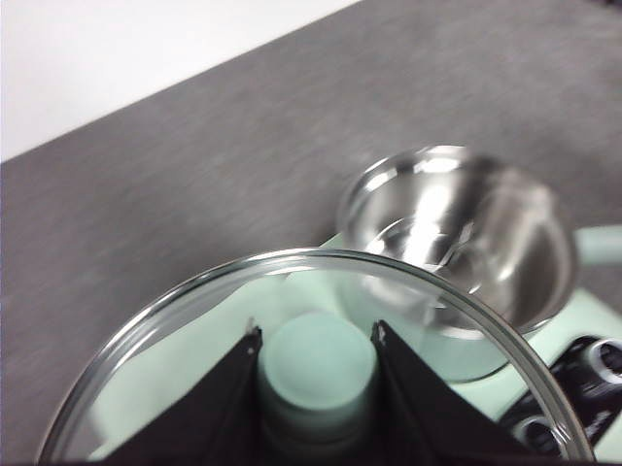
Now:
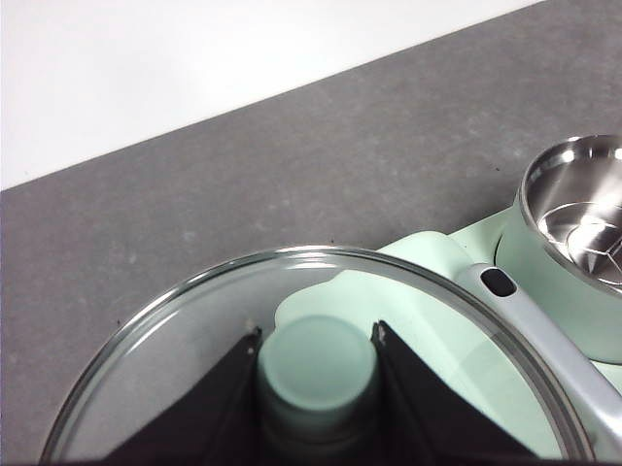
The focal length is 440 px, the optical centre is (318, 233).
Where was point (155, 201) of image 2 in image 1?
out of view
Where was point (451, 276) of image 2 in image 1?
[288, 321]
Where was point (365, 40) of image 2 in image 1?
[197, 47]
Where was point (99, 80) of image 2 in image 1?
out of view
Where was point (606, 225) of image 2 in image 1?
[438, 236]
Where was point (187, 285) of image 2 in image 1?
moved
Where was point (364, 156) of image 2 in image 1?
[208, 179]
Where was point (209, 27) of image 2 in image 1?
out of view
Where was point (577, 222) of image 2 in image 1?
[412, 236]
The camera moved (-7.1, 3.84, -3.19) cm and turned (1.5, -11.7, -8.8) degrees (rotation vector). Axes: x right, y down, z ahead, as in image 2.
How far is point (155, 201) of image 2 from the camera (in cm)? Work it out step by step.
In image 1: out of view, so can't triangulate
Depth ≈ 54.4 cm
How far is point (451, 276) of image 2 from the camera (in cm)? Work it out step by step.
In image 1: (288, 321)
Lens distortion: small
Without the rotation = (288, 321) rotated by (-1.5, 11.7, 8.8) degrees = (364, 335)
Parallax in x = 364 − 451 = -87 px
Pixels from centre = 364 − 318 = 46 px
Depth = (focal length × move right − pixels from centre × move ahead) / parallax = (440 × (-7.1) − 46 × (-3.19)) / (-87) = (-3124 − (-146.74)) / (-87) = -2977.26 / (-87) = 34.2 cm
